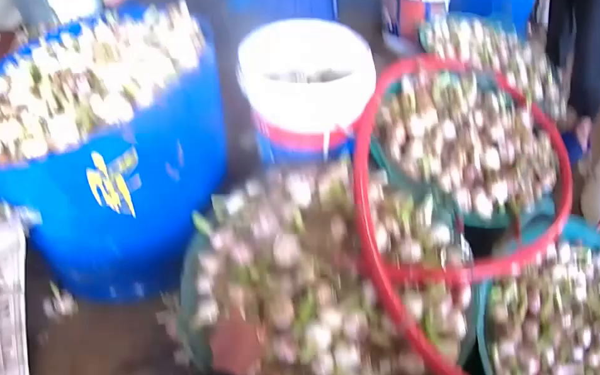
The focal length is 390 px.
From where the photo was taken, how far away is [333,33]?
915 mm

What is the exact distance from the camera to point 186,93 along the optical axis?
0.616 m

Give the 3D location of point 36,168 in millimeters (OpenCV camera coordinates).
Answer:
(-403, -36, 501)

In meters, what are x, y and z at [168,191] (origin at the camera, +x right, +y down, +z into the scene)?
(-0.229, 0.005, 0.653)

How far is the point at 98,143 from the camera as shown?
51.2 centimetres

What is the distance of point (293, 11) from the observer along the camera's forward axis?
1723 millimetres

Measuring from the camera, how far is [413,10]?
4.354 ft

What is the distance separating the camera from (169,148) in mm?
618

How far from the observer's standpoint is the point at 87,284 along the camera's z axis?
2.494ft

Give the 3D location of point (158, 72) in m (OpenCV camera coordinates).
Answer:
(-0.236, -0.203, 0.620)

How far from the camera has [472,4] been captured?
1.335m

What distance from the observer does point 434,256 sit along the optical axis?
69.1 cm
